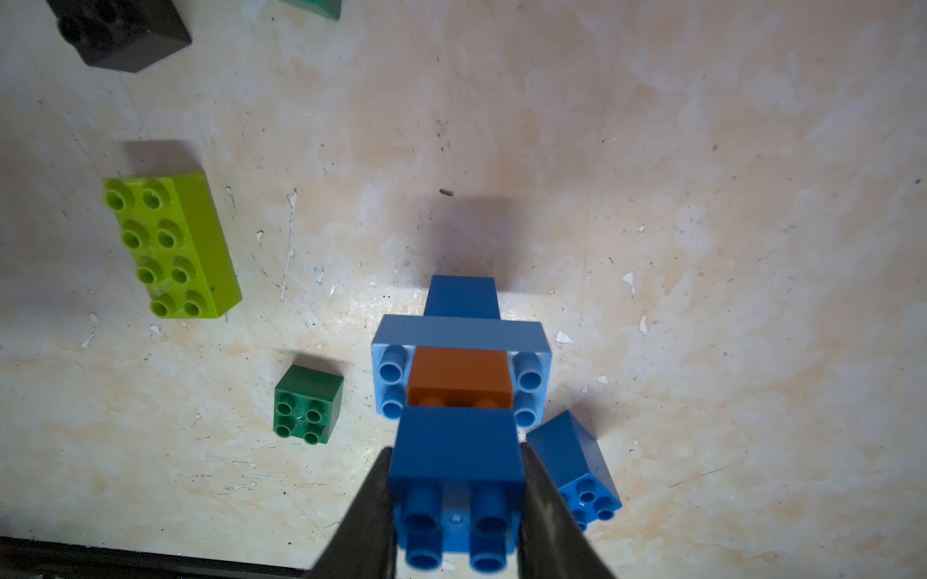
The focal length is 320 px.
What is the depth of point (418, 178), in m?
0.149
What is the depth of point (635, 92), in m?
0.132
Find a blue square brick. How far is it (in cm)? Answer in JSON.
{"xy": [457, 451], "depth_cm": 7.9}
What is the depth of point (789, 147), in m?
0.136
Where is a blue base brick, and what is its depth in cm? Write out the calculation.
Pixel: (460, 296)
Opposite edges: (427, 295), (497, 298)
Span in the image = √((497 - 427)² + (298 - 295)²) = 70 px
Real span ≈ 3.2 cm
Distance from the camera = focal length × real span / span in the image = 320 × 3.2 / 70 = 14.6 cm
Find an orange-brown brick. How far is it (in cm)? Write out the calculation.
Pixel: (459, 373)
Opposite edges: (409, 376), (510, 379)
Span in the image = √((510 - 409)² + (379 - 376)²) = 101 px
Real span ≈ 3.1 cm
Distance from the camera = focal length × real span / span in the image = 320 × 3.1 / 101 = 9.8 cm
